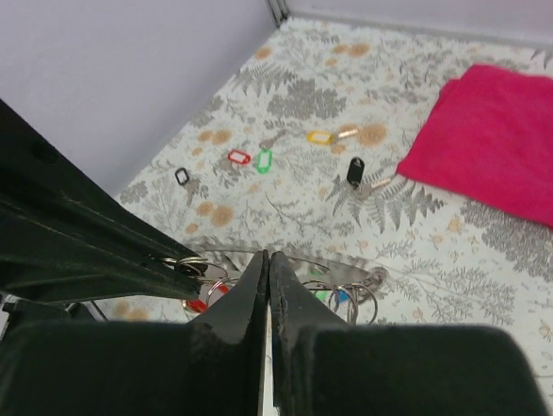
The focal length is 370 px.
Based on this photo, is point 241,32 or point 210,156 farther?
point 241,32

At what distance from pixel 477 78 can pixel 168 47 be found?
1.854 ft

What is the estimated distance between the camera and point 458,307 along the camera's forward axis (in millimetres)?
396

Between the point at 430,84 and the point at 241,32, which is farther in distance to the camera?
the point at 241,32

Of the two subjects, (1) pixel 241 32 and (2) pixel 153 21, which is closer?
(2) pixel 153 21

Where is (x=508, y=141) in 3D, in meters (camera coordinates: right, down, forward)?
(0.290, -0.082, 0.461)

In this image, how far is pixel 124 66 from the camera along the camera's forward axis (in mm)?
694

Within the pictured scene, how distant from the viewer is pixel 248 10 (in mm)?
838

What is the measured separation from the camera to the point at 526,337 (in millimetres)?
360

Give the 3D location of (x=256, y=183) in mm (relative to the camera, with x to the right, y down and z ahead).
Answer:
(-32, -39, 599)

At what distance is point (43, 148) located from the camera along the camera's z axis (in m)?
0.134

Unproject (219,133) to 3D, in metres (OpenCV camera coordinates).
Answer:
(-0.109, -0.141, 0.702)

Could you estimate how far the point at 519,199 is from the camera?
41.9cm

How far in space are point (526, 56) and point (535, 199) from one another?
0.879 feet

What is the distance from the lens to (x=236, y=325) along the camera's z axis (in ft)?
0.251

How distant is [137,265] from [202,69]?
2.475 ft

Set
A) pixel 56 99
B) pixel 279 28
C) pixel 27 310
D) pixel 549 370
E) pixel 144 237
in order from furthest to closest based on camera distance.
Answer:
1. pixel 279 28
2. pixel 56 99
3. pixel 27 310
4. pixel 549 370
5. pixel 144 237

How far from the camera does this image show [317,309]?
8.7 centimetres

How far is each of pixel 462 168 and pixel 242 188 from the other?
0.322m

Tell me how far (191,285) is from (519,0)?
2.109 ft

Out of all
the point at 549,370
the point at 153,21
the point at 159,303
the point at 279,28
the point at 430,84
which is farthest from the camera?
the point at 279,28

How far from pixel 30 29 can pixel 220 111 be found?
33.3cm

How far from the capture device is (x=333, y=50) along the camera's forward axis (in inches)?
28.34
